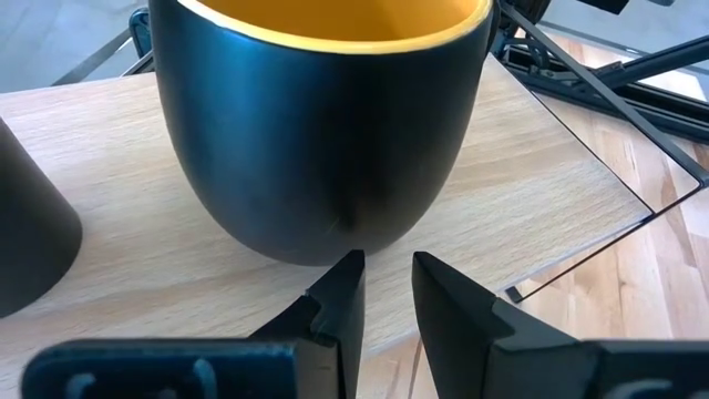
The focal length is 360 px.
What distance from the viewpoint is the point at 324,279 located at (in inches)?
3.29

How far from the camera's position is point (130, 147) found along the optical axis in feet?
0.596

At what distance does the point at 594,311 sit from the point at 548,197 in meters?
0.196

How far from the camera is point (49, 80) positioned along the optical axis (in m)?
1.554

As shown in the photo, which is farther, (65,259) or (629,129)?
(629,129)

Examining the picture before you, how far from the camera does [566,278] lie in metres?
0.345

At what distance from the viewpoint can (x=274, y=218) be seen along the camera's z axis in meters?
0.105

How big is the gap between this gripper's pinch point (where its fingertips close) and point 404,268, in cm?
6.0

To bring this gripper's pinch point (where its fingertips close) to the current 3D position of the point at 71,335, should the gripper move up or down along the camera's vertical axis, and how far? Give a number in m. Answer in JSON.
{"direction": "down", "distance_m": 0.030}

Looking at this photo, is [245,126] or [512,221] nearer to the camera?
[245,126]

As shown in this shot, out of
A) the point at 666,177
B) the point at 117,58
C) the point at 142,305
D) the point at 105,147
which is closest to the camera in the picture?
the point at 142,305

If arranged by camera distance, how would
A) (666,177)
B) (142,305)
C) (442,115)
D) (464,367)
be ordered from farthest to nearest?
(666,177) → (142,305) → (442,115) → (464,367)

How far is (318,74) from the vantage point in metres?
0.072

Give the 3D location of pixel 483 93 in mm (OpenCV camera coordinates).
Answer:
(88, -77, 249)

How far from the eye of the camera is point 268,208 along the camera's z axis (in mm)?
102

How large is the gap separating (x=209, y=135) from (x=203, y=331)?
0.277 ft

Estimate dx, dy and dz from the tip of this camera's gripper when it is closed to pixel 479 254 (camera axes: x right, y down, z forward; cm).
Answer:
(5.0, 0.6, 6.8)

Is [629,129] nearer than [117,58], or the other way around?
[629,129]

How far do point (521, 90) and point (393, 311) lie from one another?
0.193 m

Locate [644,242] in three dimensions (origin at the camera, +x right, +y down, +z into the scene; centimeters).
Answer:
(31.0, 4.1, 38.4)

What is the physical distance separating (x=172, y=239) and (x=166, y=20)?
0.341ft

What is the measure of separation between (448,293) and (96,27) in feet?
7.711

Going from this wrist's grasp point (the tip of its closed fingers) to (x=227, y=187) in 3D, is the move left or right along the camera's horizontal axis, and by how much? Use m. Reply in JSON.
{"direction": "left", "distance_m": 0.048}

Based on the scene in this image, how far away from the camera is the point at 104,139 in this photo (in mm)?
182

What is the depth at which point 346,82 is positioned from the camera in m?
0.073

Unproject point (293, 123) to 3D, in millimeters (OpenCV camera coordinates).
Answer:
(-14, -18, 80)
